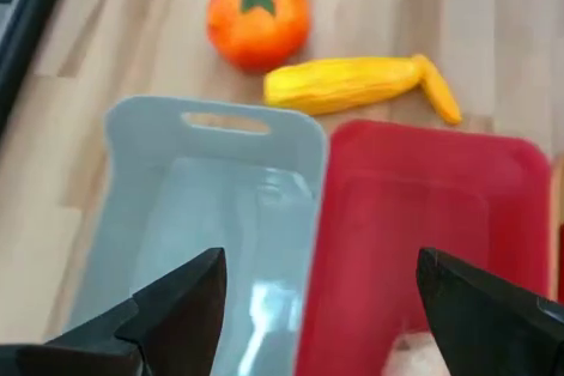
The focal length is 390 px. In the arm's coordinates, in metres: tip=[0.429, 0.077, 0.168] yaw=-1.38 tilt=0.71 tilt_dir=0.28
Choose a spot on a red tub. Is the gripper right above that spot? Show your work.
Red tub: at (443, 189)
Where the gripper would land: (322, 314)
Error right in the picture ≈ 0.091 m
Error up in the picture ≈ 0.085 m
Picture right, in the arm's axes = (cos(yaw), sin(yaw)) = (cos(-1.38), sin(-1.38)) = (0.190, -0.982)
Picture up, in the arm's axes = (-sin(yaw), cos(yaw)) = (0.982, 0.190)
Move = error right × picture right + error up × picture up = 0.091 × (0.190, -0.982) + 0.085 × (0.982, 0.190) = (0.101, -0.073) m
New position = tip + move = (0.429, 0.077) + (0.101, -0.073) = (0.530, 0.004) m
Length of the move = √(0.101² + (-0.073)²) = 0.125 m
Lined up (within 0.02 m)? 0.125 ≥ 0.02, so no
